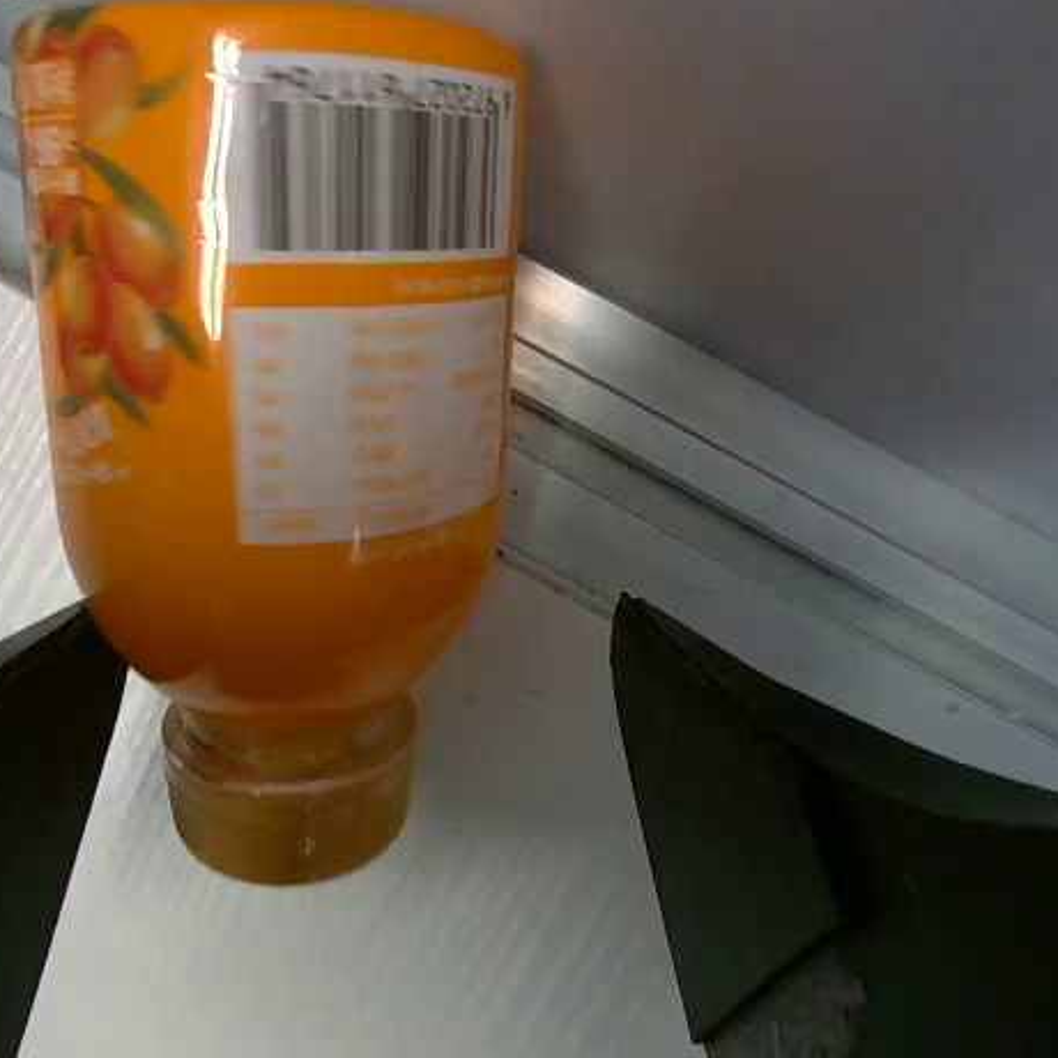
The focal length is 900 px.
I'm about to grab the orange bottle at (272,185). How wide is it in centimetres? 5.7 cm
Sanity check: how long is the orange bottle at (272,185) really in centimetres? 11.2 cm
